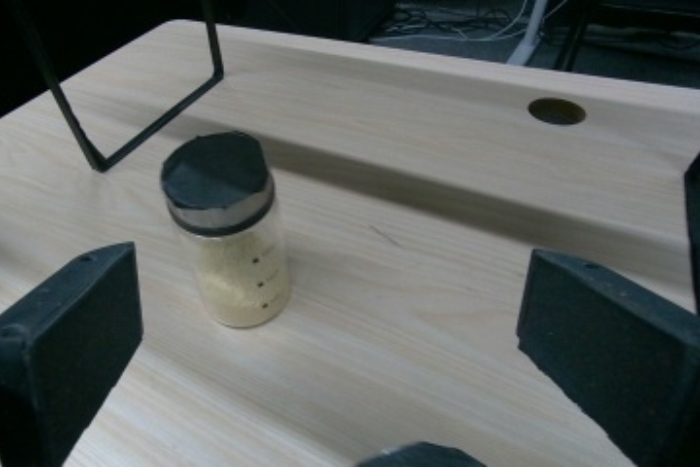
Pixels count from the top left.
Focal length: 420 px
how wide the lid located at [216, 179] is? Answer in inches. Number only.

1.9

